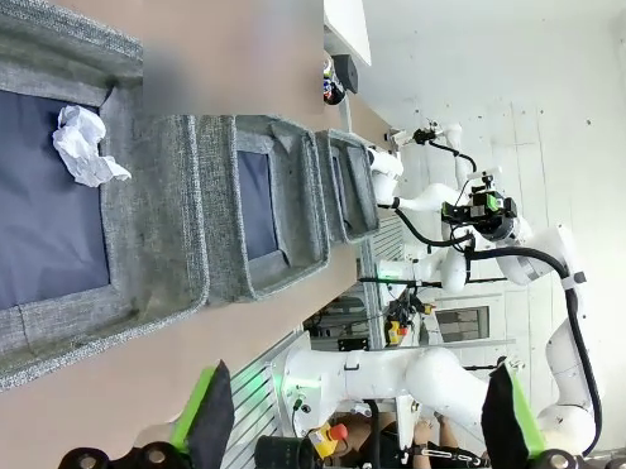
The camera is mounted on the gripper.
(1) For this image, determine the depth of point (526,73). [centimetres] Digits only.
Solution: 332.6
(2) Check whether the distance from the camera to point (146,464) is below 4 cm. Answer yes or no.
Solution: no
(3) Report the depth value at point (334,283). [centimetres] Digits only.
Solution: 100.1
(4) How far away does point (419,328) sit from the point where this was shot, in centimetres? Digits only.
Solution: 272.4
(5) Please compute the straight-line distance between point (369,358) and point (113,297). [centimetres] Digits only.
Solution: 71.0
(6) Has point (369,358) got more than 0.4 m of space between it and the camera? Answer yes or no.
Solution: yes
